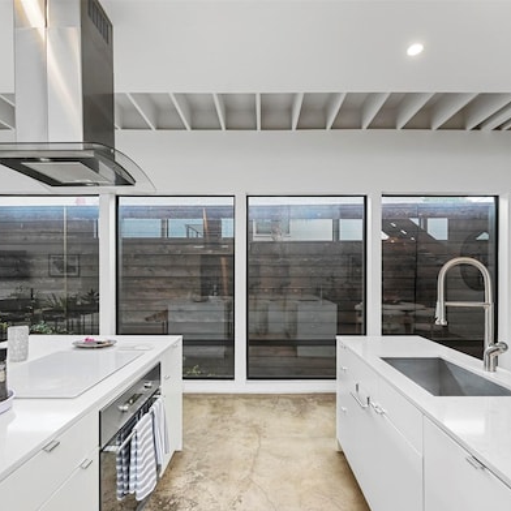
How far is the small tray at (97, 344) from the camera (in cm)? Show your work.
Opposite edges: (73, 343), (115, 343)
Real span ≈ 28.5 cm
Apparent span = 115 - 73 = 42 px
Focal length ≈ 360 px
Depth = focal length · real span / apparent span = 360 · 28.5 / 42 = 244.3 cm
